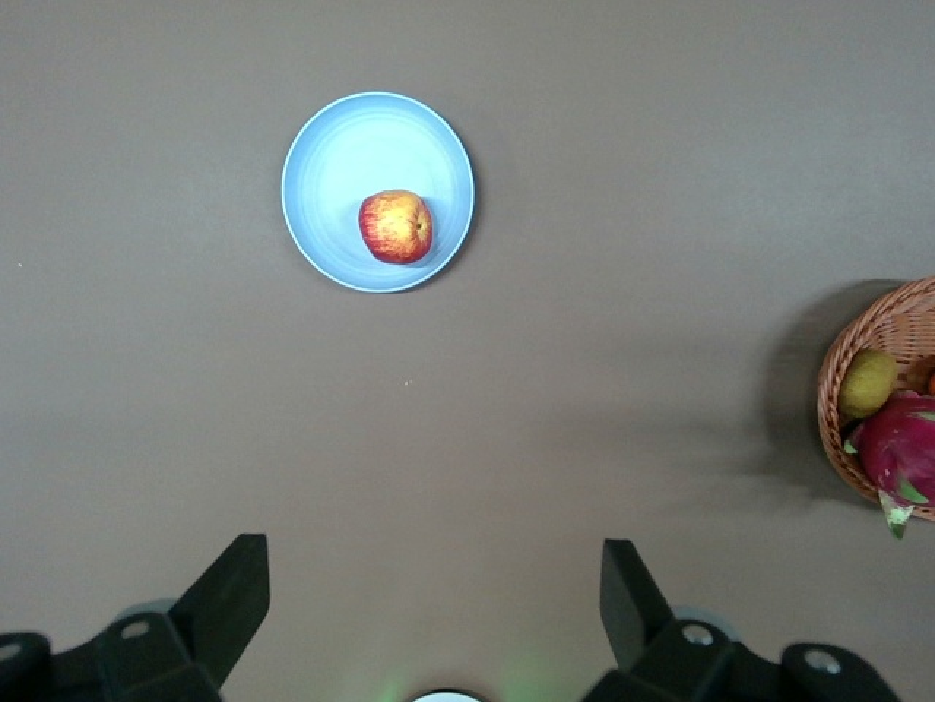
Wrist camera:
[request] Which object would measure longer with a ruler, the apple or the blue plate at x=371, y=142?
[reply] blue plate
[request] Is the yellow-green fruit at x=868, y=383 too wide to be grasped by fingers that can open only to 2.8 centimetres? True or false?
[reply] true
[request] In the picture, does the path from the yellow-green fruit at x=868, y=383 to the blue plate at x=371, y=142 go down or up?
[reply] up
